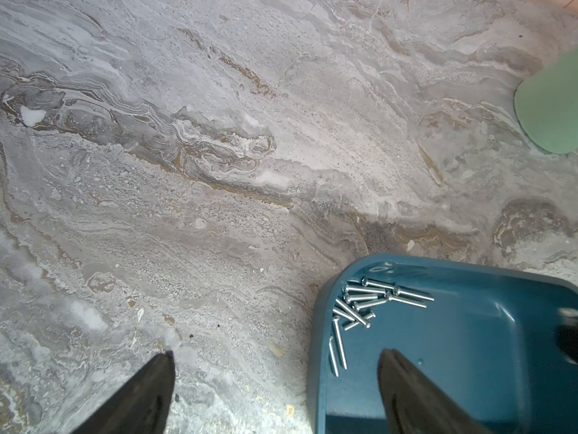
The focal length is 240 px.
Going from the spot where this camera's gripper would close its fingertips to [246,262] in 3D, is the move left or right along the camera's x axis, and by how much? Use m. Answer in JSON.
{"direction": "left", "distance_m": 0.035}

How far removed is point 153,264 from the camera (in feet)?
0.673

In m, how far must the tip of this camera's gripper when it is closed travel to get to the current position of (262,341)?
0.128

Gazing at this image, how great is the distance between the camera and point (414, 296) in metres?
0.244

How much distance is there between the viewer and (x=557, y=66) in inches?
11.52

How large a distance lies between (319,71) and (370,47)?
7.6 centimetres

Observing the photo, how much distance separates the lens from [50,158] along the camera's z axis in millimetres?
205

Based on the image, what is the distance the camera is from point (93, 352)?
18.3cm

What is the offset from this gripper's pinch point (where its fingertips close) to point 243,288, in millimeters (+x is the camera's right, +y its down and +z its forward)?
(-36, 8, 122)

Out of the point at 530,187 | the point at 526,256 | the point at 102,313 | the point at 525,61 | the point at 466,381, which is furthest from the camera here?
the point at 525,61

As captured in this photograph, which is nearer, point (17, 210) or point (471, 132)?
point (17, 210)

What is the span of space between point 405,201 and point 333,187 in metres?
0.080

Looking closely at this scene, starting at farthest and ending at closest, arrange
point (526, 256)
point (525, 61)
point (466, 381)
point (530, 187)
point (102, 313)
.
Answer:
point (525, 61) > point (530, 187) > point (526, 256) > point (466, 381) > point (102, 313)

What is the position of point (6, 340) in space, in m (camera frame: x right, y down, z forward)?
(-0.217, 0.088, 0.173)

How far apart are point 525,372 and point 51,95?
513 mm

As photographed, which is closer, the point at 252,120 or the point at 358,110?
the point at 252,120

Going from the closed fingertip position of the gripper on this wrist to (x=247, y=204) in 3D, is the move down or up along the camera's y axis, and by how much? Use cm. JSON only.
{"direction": "up", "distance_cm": 6.3}

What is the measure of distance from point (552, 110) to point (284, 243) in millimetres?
339

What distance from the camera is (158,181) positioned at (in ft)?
0.722

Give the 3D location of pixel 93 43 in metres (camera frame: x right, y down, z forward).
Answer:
(-0.194, -0.160, 0.234)

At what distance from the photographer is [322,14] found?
296 mm

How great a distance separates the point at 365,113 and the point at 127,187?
255 mm

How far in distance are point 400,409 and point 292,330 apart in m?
0.145

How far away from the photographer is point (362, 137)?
0.895 feet

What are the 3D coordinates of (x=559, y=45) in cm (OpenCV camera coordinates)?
(37.8, -22.5, 36.7)

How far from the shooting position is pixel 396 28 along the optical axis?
31.4 centimetres

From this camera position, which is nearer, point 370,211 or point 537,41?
point 370,211
